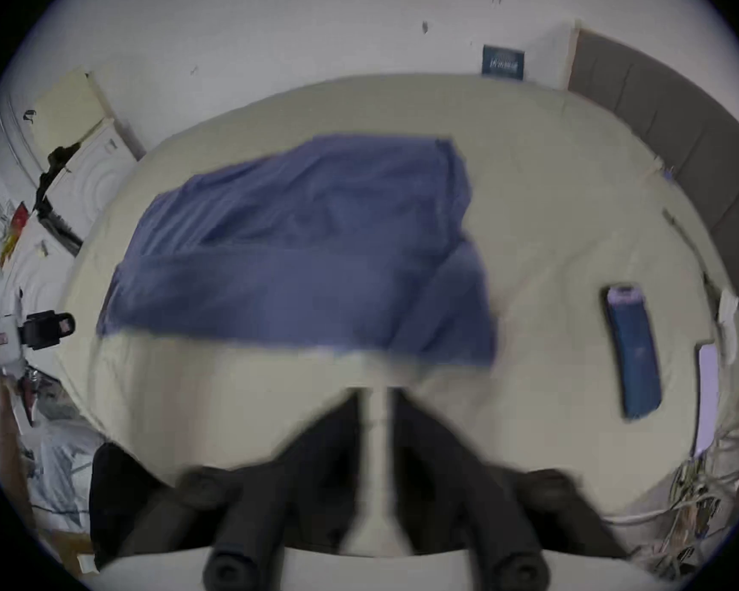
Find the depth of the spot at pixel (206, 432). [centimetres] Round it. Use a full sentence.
In this image, the depth of the spot at pixel (206, 432) is roughly 19 cm.
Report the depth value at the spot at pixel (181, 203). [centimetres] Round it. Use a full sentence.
The camera is separated from the spot at pixel (181, 203) by 38 cm.
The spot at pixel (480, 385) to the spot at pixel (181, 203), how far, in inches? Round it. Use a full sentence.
Taking depth into account, the spot at pixel (480, 385) and the spot at pixel (181, 203) are 23 in apart.
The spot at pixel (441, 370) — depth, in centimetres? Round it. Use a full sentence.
From the viewpoint of this photo, the spot at pixel (441, 370) is 19 cm away.
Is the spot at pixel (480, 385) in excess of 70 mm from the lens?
Yep
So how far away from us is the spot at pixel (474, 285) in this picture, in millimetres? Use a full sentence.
The camera sees the spot at pixel (474, 285) at a depth of 205 mm.
